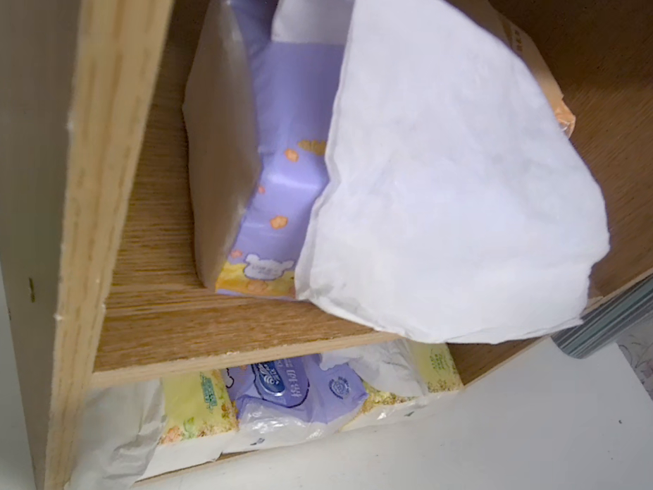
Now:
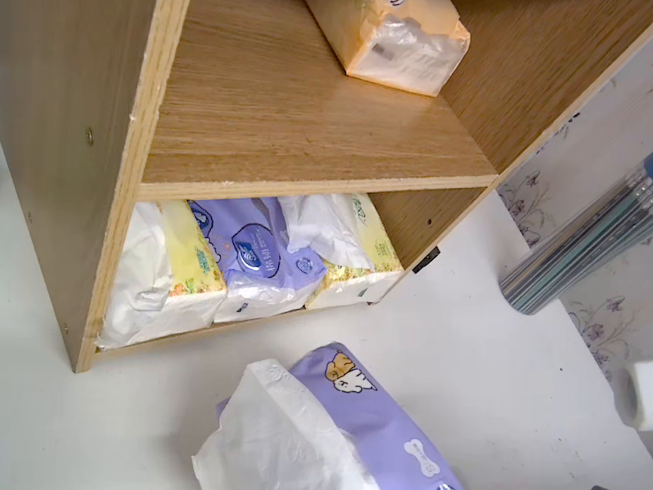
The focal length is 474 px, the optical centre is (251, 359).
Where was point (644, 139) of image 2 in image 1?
out of view
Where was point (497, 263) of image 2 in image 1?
hidden
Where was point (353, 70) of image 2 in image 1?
hidden
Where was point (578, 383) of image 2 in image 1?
[640, 437]
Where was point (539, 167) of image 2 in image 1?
hidden
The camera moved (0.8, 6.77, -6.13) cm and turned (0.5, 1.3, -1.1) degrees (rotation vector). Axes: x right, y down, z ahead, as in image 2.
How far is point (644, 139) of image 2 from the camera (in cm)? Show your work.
Match in image 1: out of view, so can't triangulate
Depth by eye ~ 66.4 cm
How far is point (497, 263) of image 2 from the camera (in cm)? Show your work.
Match in image 1: hidden, so can't triangulate
Depth by eye ~ 66.3 cm
